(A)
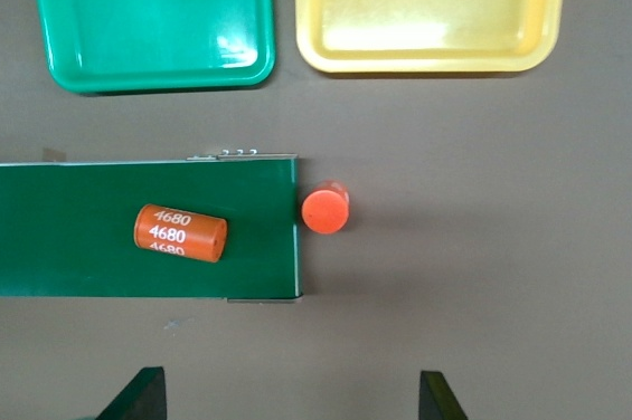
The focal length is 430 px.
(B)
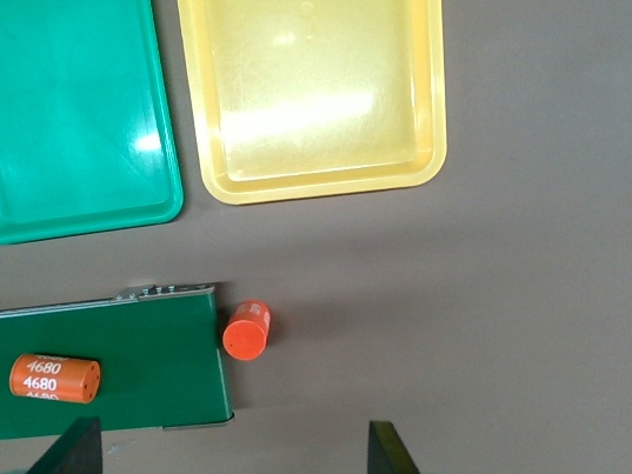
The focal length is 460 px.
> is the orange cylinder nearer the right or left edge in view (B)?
left
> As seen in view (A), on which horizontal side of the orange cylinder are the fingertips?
right
